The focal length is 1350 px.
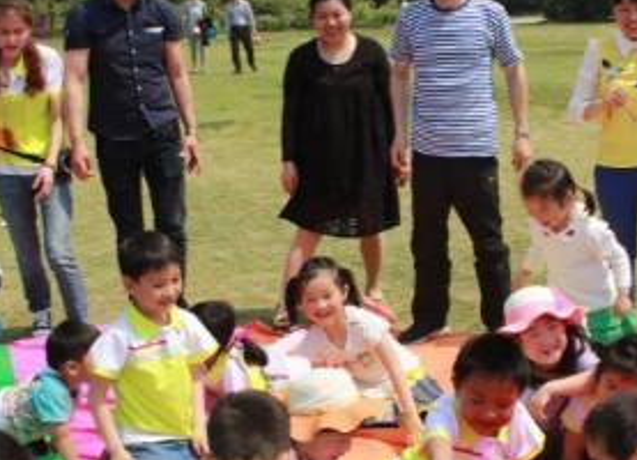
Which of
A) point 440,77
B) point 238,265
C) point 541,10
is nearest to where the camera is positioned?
point 440,77

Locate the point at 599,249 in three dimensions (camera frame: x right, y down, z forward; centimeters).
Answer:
(131, 9, 628)

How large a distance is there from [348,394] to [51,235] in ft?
7.94

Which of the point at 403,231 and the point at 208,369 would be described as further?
the point at 403,231

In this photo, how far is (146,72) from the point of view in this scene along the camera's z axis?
7.37m

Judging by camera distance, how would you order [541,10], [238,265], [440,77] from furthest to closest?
[541,10], [238,265], [440,77]

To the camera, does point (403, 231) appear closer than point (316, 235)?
No

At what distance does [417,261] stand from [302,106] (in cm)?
107

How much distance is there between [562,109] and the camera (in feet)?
59.1

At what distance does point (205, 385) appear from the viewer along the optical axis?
6.02 metres

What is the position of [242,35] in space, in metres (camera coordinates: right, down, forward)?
(-1.40, -3.58, 25.17)

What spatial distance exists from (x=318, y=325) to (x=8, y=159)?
2391 mm

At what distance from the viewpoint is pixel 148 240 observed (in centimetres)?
540

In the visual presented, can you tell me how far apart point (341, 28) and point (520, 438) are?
3.31 meters

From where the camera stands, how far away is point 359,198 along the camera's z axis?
7.60 m

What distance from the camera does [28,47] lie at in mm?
7510

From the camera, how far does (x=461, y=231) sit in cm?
1056

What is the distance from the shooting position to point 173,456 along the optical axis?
5359 millimetres

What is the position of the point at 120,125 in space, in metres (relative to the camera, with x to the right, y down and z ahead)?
(-1.07, -0.57, 7.36)

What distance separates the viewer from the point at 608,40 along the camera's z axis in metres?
7.17

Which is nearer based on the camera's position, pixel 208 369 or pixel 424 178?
pixel 208 369

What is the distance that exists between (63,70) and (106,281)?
2113 millimetres

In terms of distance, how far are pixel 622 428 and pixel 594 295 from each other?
2835 millimetres
